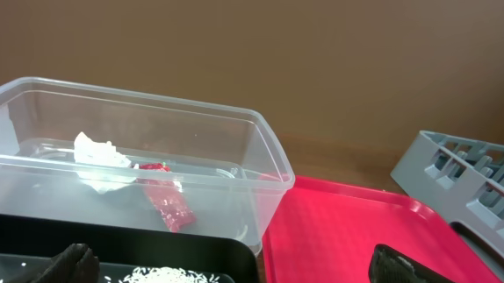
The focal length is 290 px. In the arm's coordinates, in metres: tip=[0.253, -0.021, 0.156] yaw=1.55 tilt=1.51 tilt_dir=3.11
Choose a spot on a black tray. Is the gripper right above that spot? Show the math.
Black tray: at (0, 241)
Spot straight below the gripper: below the image
Error right in the image: about -0.177 m
Error up in the image: about 0.111 m
Image right, in the arm's axes = (cos(yaw), sin(yaw)) = (cos(1.55), sin(1.55)) = (0.021, 1.000)
Image up, in the arm's axes = (-sin(yaw), cos(yaw)) = (-1.000, 0.021)
Move = error right * image right + error up * image up = -0.177 * (0.021, 1.000) + 0.111 * (-1.000, 0.021) = (-0.115, -0.175) m
New position = tip + move = (0.253, -0.021) + (-0.115, -0.175) = (0.138, -0.196) m
Distance to move = sqrt((-0.115)^2 + (-0.175)^2) = 0.209 m
Lined up (within 0.02 m)? 0.209 >= 0.02, so no
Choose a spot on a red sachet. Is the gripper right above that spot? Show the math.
Red sachet: at (162, 192)
Spot straight below the gripper: below the image
Error right in the image: about -0.047 m
Error up in the image: about 0.139 m
Image right, in the arm's axes = (cos(yaw), sin(yaw)) = (cos(1.55), sin(1.55)) = (0.021, 1.000)
Image up, in the arm's axes = (-sin(yaw), cos(yaw)) = (-1.000, 0.021)
Move = error right * image right + error up * image up = -0.047 * (0.021, 1.000) + 0.139 * (-1.000, 0.021) = (-0.140, -0.044) m
New position = tip + move = (0.253, -0.021) + (-0.140, -0.044) = (0.113, -0.065) m
Distance to move = sqrt((-0.140)^2 + (-0.044)^2) = 0.147 m
Lined up (within 0.02 m)? 0.147 >= 0.02, so no
